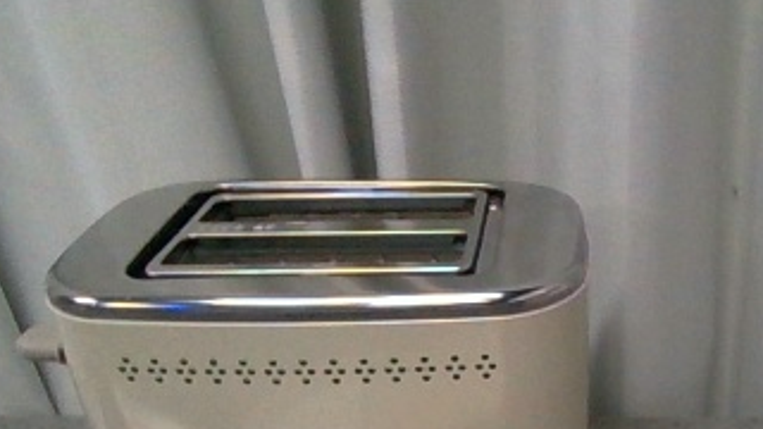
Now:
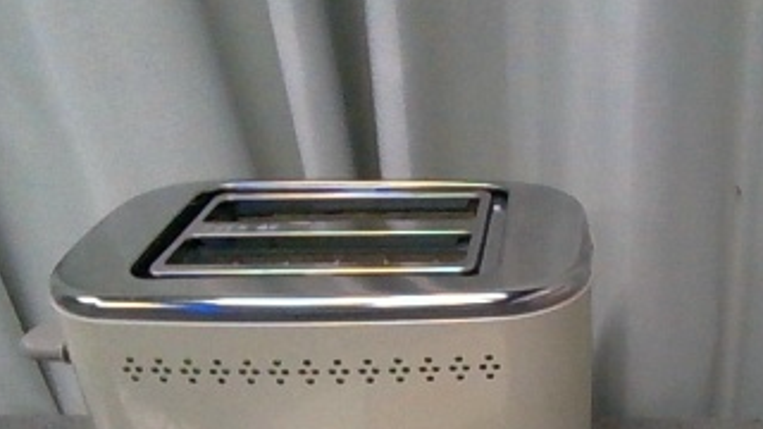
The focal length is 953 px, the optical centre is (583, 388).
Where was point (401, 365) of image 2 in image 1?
[397, 365]
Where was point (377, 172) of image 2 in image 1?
[374, 172]
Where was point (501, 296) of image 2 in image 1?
[498, 296]
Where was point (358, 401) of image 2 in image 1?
[355, 401]
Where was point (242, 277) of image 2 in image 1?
[237, 277]
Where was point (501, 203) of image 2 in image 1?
[498, 203]
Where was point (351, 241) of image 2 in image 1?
[348, 241]
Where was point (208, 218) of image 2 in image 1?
[204, 218]
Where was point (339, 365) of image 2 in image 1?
[335, 365]
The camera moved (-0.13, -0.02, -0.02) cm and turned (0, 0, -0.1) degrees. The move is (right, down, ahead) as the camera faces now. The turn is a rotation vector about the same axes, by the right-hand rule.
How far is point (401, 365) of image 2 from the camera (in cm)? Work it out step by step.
Match in image 1: (397, 365)
Lens distortion: small
With the camera's turn undone = (397, 365) rotated by (0, 0, 0.1) degrees = (397, 365)
Parallax in x = 397 - 401 = -4 px, too small to triangulate
Depth ≈ 42.4 cm
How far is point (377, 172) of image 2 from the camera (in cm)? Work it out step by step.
Match in image 1: (374, 172)
Lens distortion: small
With the camera's turn undone = (374, 172) rotated by (0, 0, 0.1) degrees = (374, 172)
Parallax in x = 374 - 377 = -3 px, too small to triangulate
Depth ≈ 62.8 cm
